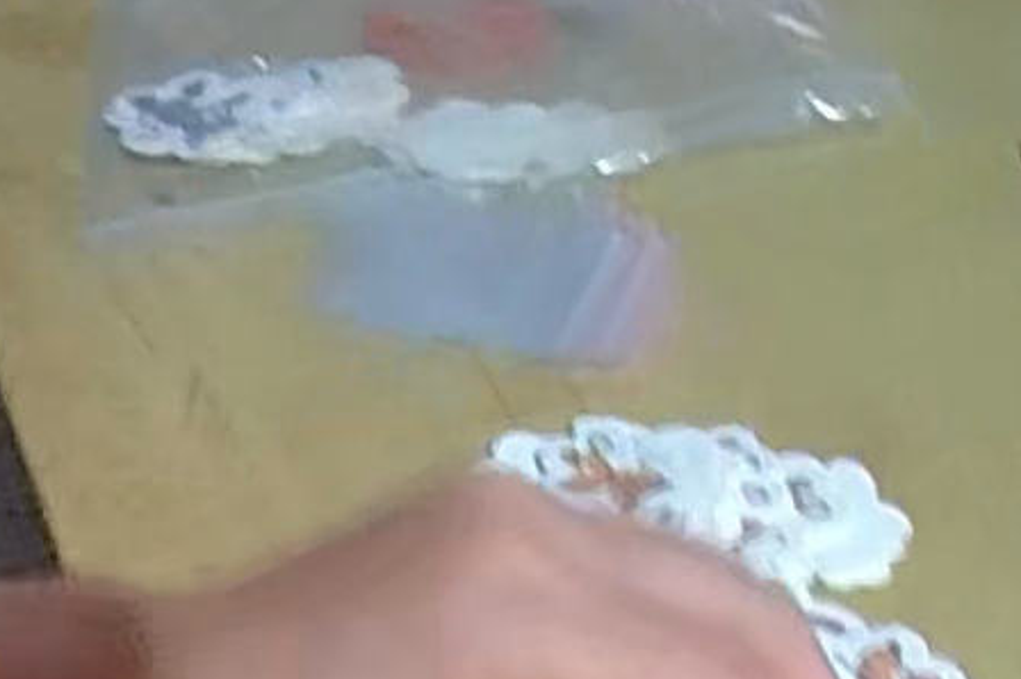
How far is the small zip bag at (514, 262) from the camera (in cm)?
45.2
